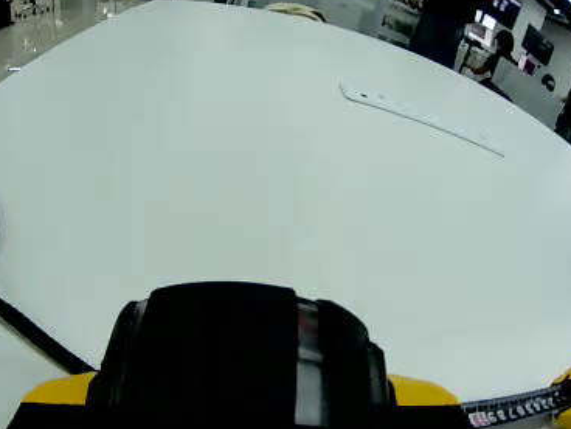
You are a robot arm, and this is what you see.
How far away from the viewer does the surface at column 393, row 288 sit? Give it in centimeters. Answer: It's roughly 19.1 centimetres from the lens.
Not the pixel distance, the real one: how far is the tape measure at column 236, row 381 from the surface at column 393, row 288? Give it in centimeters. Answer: Looks like 15.0 centimetres.
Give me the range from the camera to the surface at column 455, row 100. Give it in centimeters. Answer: About 59.0 centimetres from the camera.
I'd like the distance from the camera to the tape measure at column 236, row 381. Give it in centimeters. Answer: It's roughly 6.2 centimetres from the lens.
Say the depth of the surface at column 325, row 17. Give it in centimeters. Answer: Around 97.6 centimetres.
